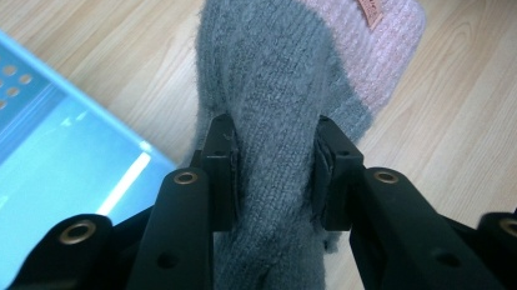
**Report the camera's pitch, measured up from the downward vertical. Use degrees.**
12°

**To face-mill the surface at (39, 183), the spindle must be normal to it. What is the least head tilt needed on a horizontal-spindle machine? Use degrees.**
89°

